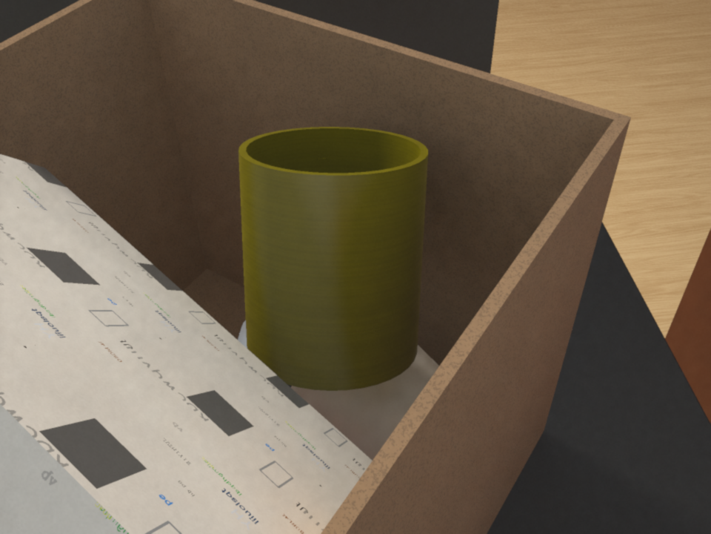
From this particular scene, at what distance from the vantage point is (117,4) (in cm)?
39.6

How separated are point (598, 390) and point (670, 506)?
0.080 metres

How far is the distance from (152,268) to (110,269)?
0.040m

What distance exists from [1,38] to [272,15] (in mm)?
522

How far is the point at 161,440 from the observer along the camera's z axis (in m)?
0.201

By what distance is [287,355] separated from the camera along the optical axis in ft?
1.065

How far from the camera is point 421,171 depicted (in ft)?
1.028

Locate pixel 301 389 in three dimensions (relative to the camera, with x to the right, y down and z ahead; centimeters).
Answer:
(-2.6, 6.0, 38.1)

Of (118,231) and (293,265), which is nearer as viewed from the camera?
(293,265)

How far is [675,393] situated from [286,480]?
32.7 centimetres

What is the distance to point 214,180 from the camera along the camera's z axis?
1.585ft

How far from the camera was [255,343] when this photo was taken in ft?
1.106

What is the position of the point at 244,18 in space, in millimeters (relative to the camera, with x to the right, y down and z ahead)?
(-54, -121, 382)

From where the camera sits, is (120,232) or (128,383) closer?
(128,383)

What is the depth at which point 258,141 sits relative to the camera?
33.9 cm

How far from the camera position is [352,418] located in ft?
1.244

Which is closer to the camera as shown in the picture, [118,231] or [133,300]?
[133,300]
